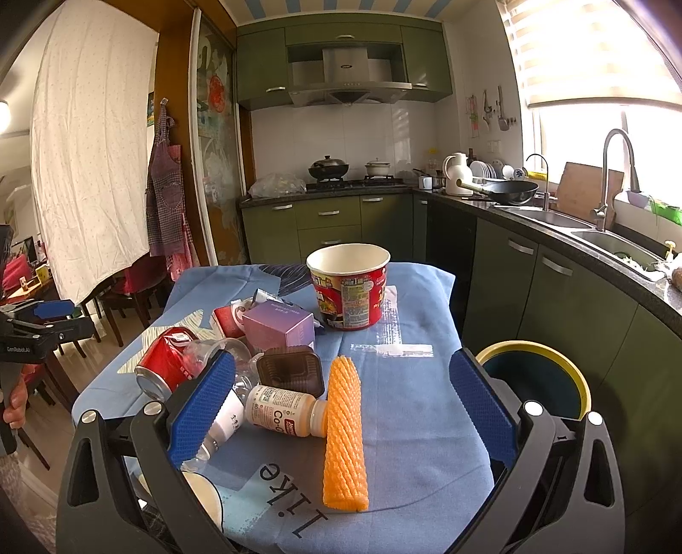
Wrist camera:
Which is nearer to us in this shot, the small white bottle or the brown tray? the small white bottle
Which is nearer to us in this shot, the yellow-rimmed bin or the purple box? the purple box
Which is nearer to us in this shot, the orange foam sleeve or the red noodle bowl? the orange foam sleeve
